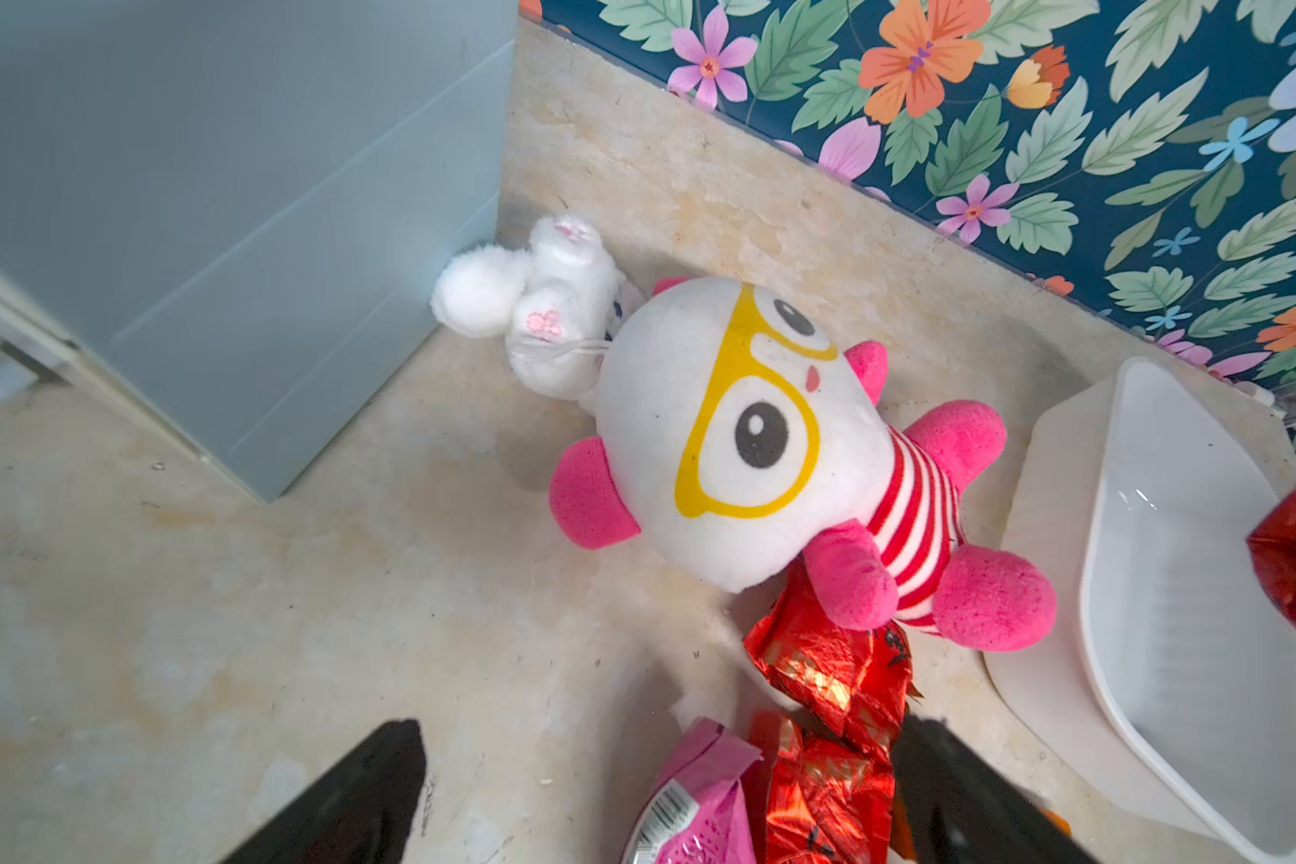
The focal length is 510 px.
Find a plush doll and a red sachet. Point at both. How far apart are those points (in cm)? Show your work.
Plush doll: at (549, 295), depth ~ 19.8 cm
Red sachet: at (842, 671), depth ~ 21.4 cm
Offset in the image plane ~ 18.7 cm
Depth offset = 21.4 - 19.8 = 1.6 cm
Straight-line distance = sqrt(offset in the image plane**2 + depth offset**2) = sqrt(18.7**2 + 1.6**2) = 18.8 cm
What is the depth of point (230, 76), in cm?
8.5
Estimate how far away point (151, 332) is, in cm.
9.8
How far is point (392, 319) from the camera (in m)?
0.18
